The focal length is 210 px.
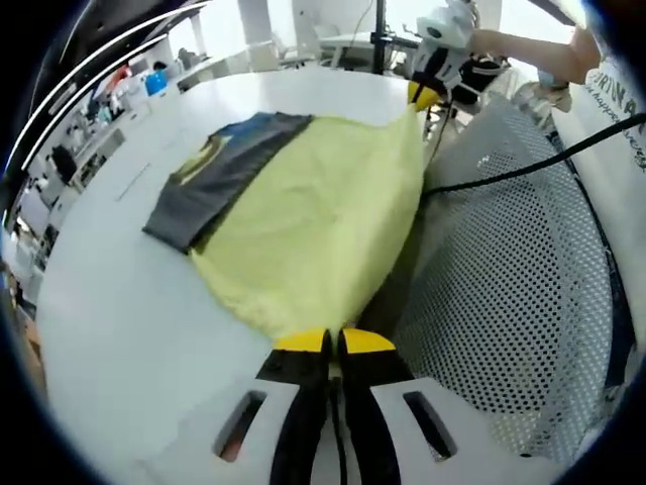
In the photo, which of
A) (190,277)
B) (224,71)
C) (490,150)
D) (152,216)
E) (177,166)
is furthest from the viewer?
(224,71)

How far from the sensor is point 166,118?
0.55m

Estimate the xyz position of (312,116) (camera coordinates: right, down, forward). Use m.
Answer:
(-0.038, -0.232, 0.363)

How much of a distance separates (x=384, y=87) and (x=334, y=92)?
0.14 m

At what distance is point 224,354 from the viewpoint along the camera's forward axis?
165mm

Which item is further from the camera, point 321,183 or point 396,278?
point 321,183

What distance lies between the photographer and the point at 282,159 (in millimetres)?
301

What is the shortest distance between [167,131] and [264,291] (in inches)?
25.64

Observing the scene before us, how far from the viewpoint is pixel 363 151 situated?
0.30 meters

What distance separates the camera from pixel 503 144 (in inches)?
4.60

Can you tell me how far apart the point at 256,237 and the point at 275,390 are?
19.3 cm

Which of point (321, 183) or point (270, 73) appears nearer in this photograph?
point (321, 183)

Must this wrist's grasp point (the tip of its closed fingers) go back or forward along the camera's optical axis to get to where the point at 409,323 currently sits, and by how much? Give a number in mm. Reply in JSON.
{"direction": "forward", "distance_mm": 35}

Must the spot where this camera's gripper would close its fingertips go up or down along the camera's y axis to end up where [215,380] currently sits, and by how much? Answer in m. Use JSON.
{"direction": "down", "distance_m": 0.086}

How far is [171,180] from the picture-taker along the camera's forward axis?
0.992 ft

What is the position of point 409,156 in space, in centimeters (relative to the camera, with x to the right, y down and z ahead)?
(7.9, -8.4, 19.9)

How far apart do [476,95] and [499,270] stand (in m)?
1.81

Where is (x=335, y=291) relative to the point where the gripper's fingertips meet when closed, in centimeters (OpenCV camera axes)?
(0.5, -1.7, 0.8)

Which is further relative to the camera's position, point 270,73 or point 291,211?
point 270,73

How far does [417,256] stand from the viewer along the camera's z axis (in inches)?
7.66

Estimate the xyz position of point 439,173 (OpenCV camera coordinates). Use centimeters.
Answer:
(12.0, -7.2, 21.0)

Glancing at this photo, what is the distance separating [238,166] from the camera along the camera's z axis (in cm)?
29.6

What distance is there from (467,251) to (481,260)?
0.053 feet

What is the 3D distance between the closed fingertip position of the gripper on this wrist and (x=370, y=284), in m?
0.04

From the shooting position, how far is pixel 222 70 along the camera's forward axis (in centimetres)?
191.9

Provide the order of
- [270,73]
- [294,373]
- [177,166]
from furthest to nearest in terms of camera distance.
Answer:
[270,73] > [177,166] > [294,373]

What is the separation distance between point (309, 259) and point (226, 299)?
0.10 m
